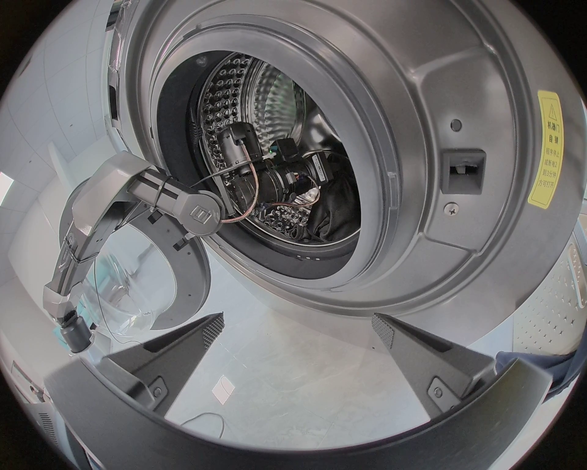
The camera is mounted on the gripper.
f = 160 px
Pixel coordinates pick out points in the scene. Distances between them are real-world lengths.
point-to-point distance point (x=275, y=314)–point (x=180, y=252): 413 mm
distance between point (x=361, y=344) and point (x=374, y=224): 385 mm
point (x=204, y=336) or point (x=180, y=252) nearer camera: point (x=204, y=336)
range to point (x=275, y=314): 560 mm
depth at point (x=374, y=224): 93 mm
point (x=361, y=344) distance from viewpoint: 328 mm
